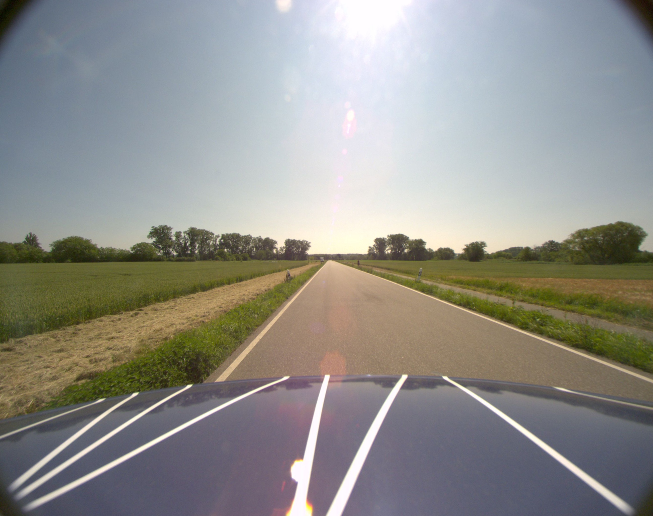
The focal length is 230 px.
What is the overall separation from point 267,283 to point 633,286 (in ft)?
83.5

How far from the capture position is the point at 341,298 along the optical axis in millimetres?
9288

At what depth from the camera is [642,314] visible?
6817 millimetres

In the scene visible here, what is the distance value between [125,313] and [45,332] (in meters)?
2.51

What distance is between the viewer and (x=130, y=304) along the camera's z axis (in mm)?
9508

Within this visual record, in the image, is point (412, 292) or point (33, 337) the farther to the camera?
point (412, 292)

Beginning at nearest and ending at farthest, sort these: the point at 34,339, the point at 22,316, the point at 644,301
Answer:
the point at 34,339
the point at 22,316
the point at 644,301

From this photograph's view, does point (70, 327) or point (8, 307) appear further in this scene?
point (8, 307)

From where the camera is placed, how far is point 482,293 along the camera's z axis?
40.8 feet

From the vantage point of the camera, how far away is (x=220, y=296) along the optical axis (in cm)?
1321

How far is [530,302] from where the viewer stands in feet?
31.4

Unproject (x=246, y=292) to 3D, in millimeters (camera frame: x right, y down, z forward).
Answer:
(-5111, 2016, 14412)

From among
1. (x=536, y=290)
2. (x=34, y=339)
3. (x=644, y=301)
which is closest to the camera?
(x=34, y=339)

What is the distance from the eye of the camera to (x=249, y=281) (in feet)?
70.9

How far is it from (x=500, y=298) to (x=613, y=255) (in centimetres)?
11084

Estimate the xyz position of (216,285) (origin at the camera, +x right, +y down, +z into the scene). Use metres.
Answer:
(-7.87, 1.75, 16.23)

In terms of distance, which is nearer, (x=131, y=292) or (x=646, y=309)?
(x=646, y=309)

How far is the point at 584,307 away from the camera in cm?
824

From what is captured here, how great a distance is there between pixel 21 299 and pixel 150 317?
6951 mm

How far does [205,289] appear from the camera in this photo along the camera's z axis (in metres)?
14.8

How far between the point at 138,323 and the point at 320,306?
6.34 m

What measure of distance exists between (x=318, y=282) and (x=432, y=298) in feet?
25.9

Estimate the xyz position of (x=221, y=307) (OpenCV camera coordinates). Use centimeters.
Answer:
(-454, 198, 976)
